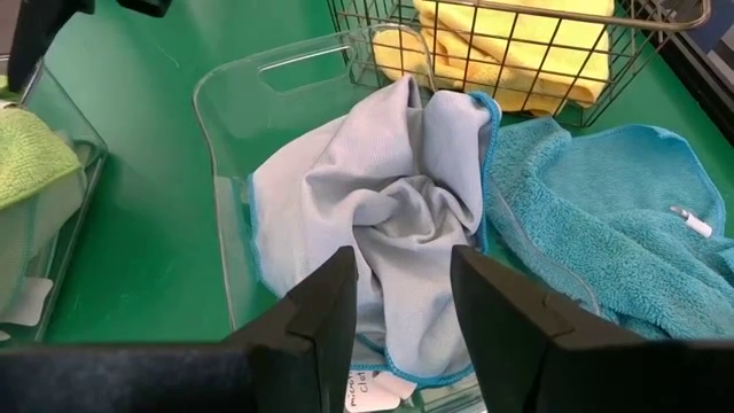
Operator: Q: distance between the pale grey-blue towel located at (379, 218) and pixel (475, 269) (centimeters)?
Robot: 14.8 cm
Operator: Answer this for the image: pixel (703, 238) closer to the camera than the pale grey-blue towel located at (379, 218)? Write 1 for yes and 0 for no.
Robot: 0
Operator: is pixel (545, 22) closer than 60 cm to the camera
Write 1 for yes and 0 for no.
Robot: 1
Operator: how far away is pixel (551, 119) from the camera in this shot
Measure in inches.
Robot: 13.1 in
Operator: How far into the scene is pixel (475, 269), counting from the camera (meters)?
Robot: 0.087 m
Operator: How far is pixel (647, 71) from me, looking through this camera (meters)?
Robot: 0.389 m
